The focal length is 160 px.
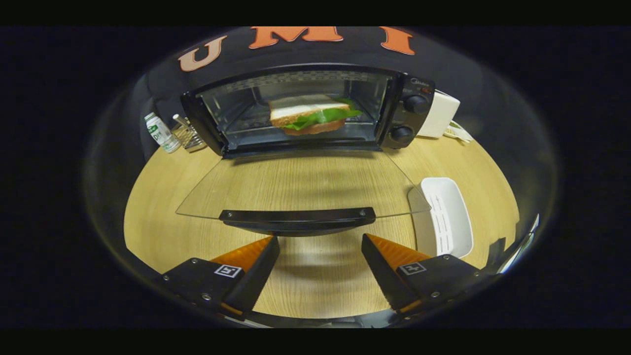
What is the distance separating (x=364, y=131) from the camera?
256mm

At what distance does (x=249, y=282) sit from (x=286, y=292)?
12.1 centimetres

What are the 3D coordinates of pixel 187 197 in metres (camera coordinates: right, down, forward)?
(-0.254, 0.030, 0.233)

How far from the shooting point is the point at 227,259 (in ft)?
0.299

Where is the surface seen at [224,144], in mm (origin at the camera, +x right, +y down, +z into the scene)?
(-173, -82, 248)

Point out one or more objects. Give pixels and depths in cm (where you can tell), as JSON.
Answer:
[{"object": "toaster oven", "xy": [308, 111]}, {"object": "wire rack", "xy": [190, 135]}, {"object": "door handle", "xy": [298, 215]}, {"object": "white tray", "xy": [453, 217]}, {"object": "small white bottle", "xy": [160, 132]}, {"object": "white box", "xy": [442, 116], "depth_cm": 24.9}]

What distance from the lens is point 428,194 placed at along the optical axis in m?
0.178

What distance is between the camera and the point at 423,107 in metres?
0.156

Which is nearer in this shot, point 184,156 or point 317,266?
point 317,266

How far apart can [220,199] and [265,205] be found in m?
0.085

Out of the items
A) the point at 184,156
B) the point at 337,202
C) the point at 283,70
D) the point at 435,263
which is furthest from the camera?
the point at 184,156

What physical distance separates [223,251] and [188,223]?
0.099 m

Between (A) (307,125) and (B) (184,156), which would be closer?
(A) (307,125)

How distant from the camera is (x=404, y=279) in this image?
63mm

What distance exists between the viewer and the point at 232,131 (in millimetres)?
249

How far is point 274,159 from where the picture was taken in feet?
0.914

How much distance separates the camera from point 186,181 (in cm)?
25.6

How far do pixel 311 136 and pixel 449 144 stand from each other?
1.195 feet
